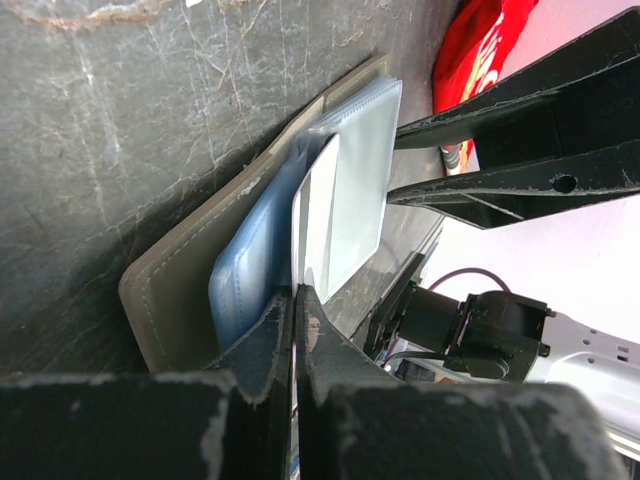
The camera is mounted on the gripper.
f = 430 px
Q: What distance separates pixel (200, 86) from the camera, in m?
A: I'd estimate 0.097 m.
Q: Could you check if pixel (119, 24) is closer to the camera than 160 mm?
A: Yes
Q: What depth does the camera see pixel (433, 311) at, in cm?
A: Close to 46.6 cm.
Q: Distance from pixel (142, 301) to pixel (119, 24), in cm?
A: It's about 5.6 cm.
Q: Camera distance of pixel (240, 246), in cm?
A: Maybe 11.4 cm.
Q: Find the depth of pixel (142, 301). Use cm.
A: It's 9.6 cm away.
